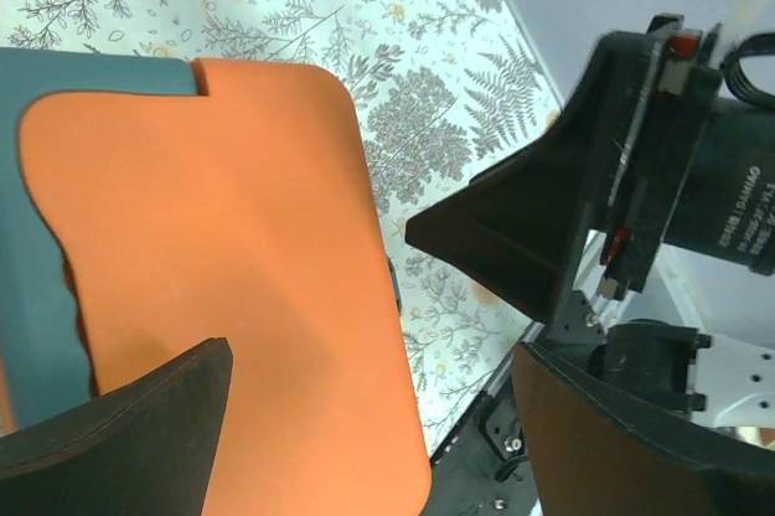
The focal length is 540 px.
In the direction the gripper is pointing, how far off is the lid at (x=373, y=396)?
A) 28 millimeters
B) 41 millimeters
A) 28 millimeters
